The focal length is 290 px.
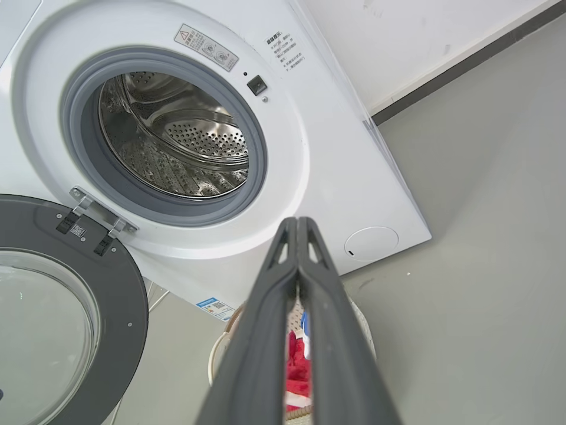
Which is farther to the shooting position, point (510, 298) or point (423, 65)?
point (423, 65)

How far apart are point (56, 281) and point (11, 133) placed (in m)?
0.255

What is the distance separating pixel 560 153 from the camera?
1.842ft

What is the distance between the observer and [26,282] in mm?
483

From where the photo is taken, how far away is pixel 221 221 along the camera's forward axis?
23.84 inches

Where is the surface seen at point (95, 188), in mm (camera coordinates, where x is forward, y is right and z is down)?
(564, -359, -46)

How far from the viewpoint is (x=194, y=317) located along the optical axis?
103.4cm

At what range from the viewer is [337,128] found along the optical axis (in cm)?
44.0

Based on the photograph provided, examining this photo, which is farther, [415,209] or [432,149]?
[432,149]

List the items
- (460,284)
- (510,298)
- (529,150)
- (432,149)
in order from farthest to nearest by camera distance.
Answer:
1. (432,149)
2. (529,150)
3. (460,284)
4. (510,298)

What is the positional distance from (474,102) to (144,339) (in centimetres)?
103.6

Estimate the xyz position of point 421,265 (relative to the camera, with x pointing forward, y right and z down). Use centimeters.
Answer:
(61.2, 29.3, 11.4)

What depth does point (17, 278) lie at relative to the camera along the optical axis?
47.5 centimetres

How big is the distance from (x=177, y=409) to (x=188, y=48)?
87.9 centimetres

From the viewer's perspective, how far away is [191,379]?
84.1cm

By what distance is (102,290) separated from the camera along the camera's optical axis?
21.89 inches

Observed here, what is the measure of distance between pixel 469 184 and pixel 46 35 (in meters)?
0.813

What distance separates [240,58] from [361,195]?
29.8 cm

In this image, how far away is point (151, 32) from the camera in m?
0.378

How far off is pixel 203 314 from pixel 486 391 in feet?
2.731

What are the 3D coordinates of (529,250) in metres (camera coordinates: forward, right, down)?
(0.495, 0.437, 0.068)

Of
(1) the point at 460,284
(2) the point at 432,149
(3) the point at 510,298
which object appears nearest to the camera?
(3) the point at 510,298

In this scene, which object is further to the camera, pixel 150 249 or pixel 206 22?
pixel 150 249
